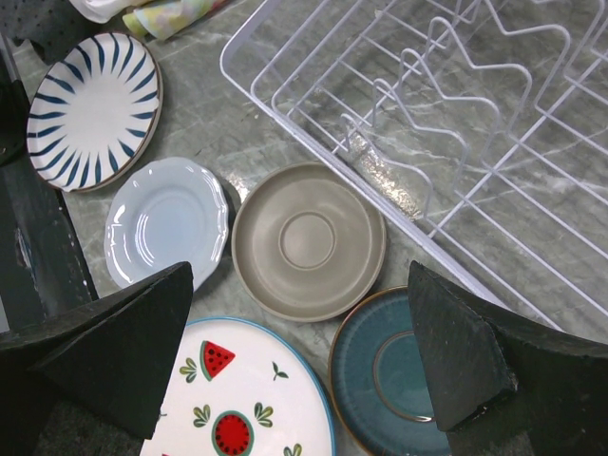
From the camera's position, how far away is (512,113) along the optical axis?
314mm

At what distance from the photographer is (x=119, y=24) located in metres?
0.472

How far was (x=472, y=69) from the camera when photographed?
13.02 inches

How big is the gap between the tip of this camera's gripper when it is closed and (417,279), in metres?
0.046

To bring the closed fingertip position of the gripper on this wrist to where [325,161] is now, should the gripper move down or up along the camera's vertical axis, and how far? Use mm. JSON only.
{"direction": "up", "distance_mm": 76}

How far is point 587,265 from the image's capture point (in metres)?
0.277

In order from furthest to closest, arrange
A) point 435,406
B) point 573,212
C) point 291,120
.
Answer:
1. point 291,120
2. point 573,212
3. point 435,406

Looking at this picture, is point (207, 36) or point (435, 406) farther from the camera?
point (207, 36)

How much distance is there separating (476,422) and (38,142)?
558 millimetres

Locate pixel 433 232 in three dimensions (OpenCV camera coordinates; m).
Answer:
(0.103, 0.005, 0.315)

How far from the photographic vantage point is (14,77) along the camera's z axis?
1.711 ft

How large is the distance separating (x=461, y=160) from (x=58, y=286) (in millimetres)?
450

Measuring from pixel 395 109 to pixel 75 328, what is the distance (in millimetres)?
322

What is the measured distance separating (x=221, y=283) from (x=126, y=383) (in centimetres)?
27.1

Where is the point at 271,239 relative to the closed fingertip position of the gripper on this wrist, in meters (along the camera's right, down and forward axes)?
(-0.032, -0.005, 0.203)

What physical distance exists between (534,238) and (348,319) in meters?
0.161

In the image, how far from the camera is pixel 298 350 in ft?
1.085

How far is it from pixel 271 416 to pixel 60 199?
0.362 metres

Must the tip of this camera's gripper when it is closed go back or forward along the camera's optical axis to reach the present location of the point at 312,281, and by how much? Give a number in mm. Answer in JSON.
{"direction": "forward", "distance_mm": 186}

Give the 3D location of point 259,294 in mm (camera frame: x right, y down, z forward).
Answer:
(-47, 62, 339)

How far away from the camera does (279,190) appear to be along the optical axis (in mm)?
358

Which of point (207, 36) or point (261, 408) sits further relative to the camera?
point (207, 36)

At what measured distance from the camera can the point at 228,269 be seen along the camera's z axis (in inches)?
14.41

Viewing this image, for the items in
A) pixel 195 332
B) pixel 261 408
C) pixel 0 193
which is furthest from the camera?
pixel 0 193

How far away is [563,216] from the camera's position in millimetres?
288

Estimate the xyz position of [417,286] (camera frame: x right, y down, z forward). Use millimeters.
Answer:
(38, 22, 134)

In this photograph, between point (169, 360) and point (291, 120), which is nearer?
point (169, 360)
